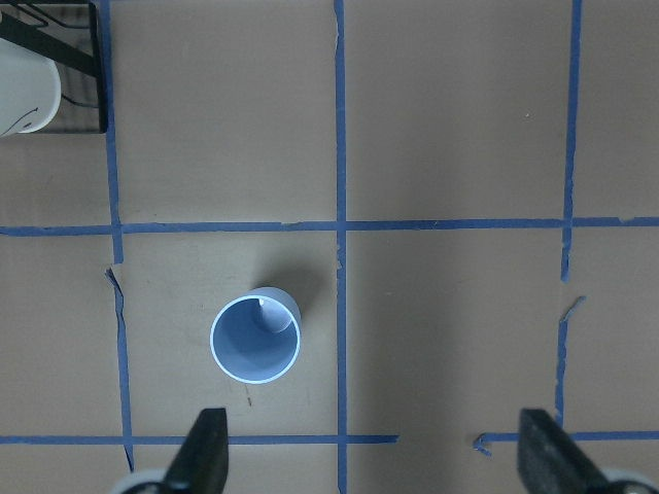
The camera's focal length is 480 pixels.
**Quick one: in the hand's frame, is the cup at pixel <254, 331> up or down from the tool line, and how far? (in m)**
down by 0.069

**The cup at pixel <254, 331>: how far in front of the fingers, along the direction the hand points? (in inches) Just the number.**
13.7

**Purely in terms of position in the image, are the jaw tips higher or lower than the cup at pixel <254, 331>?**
lower

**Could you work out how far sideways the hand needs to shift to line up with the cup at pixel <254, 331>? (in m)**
left by 0.096

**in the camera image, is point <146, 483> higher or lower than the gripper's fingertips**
lower

